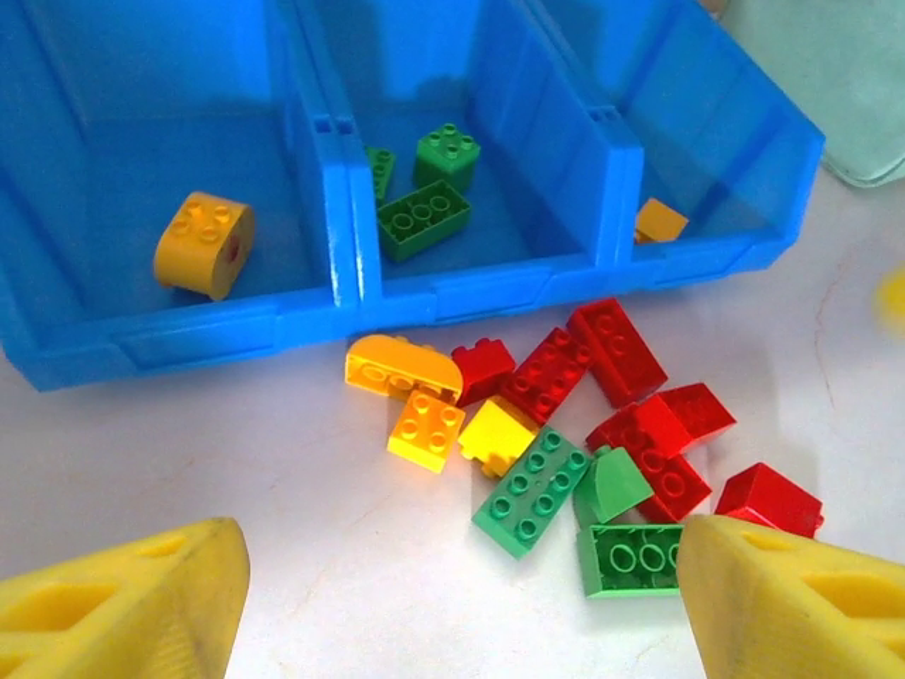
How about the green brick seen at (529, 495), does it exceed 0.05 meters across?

nope

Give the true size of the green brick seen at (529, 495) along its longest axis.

0.065 meters

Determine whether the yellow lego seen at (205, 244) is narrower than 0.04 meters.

nope

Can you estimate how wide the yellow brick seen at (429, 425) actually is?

0.030 meters

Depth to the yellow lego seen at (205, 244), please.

0.299 meters

